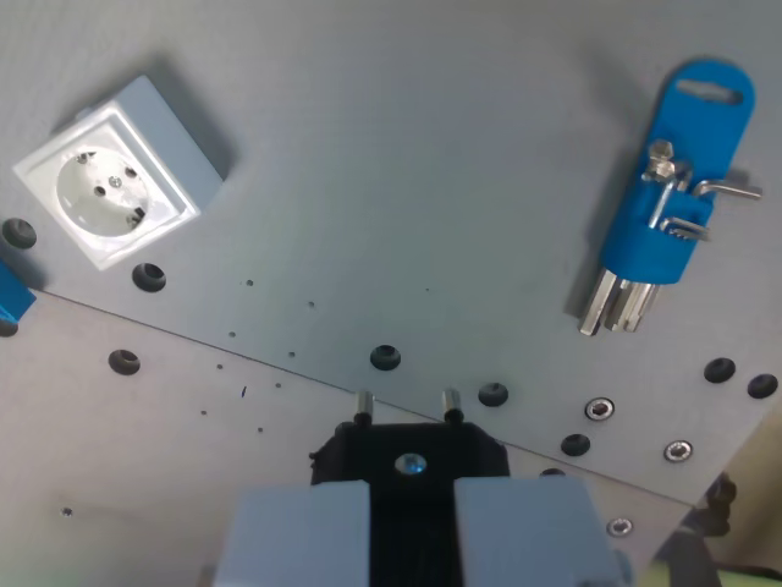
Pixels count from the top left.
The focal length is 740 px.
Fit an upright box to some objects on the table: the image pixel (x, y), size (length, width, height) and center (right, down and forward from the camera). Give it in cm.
white power socket: [127, 174], [6.1, 5.9, 5.0], [-12.5, -5.8, 35.6] cm
blue hex key set: [705, 108], [13.8, 7.0, 5.1], [14.3, -3.6, 36.6] cm

